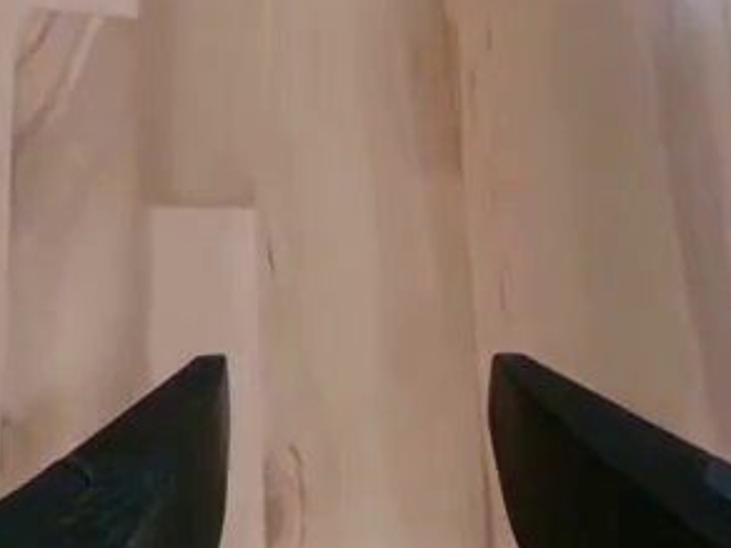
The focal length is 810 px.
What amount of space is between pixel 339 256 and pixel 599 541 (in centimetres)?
25.0

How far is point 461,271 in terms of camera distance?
345 mm

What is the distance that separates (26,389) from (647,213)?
0.279 meters

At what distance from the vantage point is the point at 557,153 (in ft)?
1.230

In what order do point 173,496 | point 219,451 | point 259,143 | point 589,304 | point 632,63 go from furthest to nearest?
point 632,63 > point 589,304 > point 259,143 > point 219,451 > point 173,496

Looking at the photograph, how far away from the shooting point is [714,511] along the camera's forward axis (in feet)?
0.223

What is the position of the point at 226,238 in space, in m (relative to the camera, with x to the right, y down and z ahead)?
(-0.054, -0.014, 0.310)

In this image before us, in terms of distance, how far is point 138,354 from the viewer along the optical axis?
28.8 centimetres

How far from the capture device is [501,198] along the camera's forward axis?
0.359m

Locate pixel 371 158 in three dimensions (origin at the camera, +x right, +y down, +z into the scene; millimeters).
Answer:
(2, -48, 340)

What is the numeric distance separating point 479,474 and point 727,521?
269 millimetres

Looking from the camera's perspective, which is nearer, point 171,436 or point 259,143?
point 171,436

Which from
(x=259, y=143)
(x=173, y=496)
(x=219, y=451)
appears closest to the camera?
(x=173, y=496)

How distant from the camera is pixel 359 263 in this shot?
0.328m

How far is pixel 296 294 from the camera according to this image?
0.315m

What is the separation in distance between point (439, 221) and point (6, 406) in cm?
18.4

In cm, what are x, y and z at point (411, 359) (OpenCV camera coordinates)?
(1.7, 3.4, 32.8)

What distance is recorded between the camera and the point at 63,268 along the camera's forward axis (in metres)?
0.285

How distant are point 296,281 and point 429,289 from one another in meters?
0.057

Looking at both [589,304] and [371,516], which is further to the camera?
[589,304]

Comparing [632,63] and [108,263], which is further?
[632,63]

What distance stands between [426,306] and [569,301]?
0.223 feet

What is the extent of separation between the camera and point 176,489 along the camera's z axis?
7.3cm
